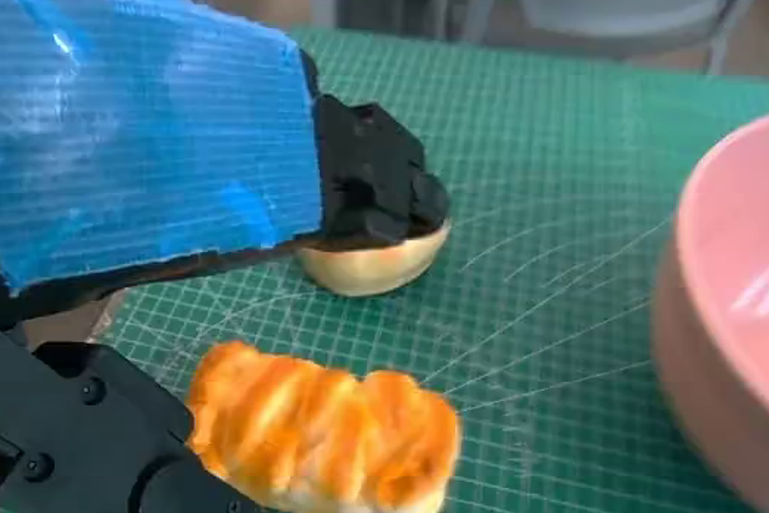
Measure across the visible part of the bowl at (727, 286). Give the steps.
Actual size ≈ 13.0 cm
Opposite edges: (724, 139), (724, 478)
Apparent size = 478 - 139 = 339 px
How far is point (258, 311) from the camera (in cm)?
29.9
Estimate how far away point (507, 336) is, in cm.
28.8
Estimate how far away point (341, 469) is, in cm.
20.8
